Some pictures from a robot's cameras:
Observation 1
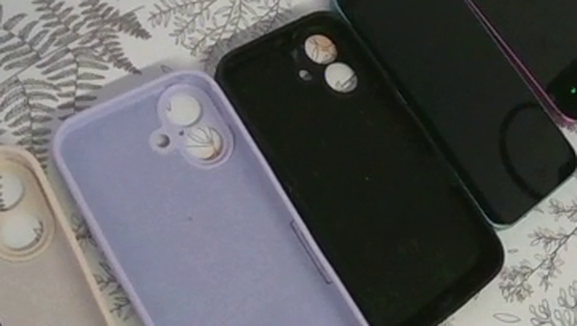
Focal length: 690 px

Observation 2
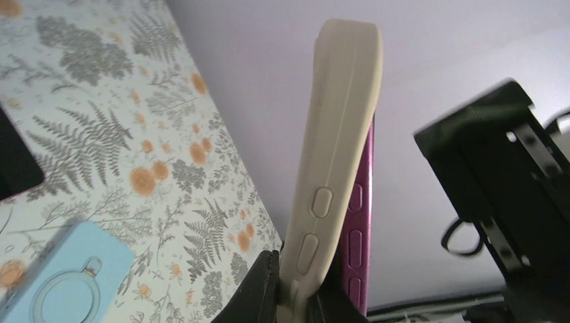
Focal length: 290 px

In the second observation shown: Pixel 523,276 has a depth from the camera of 18 cm.
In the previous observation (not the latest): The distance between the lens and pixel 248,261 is 30 cm.
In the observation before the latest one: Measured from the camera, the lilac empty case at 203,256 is 29 cm away.
